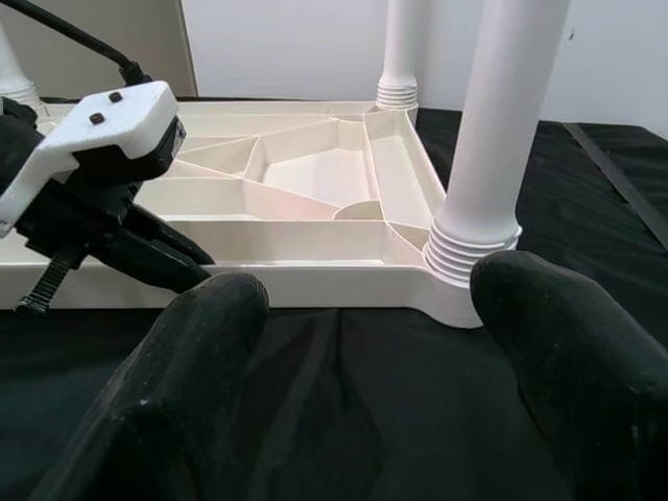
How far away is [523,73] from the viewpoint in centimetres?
18.0

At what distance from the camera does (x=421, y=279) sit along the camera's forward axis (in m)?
0.246

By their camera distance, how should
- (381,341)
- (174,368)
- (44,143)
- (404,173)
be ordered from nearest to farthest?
(174,368) < (44,143) < (381,341) < (404,173)

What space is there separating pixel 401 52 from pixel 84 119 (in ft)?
1.346

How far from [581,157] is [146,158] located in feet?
1.538

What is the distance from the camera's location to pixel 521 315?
8.1cm

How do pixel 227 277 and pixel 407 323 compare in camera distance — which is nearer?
pixel 227 277

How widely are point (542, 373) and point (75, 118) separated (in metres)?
0.189

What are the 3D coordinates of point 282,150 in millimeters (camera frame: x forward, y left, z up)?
(429, 51, 96)

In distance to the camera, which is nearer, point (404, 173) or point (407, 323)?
point (407, 323)

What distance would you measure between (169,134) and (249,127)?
285 mm

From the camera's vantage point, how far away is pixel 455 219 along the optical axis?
230 millimetres

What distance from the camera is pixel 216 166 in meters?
0.392

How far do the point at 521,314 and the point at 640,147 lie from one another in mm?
538

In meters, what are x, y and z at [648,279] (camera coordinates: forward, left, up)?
(0.286, -0.215, -0.023)

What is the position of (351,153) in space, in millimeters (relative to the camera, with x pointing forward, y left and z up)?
(446, -19, 96)

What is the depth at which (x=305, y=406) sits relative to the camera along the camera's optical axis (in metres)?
0.205

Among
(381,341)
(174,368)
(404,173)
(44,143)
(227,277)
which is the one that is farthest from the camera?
(404,173)

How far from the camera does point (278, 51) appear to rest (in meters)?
0.542

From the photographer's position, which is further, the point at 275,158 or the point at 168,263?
the point at 275,158

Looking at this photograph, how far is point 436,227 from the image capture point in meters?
0.241

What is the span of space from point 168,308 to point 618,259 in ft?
1.078

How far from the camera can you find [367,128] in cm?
44.9
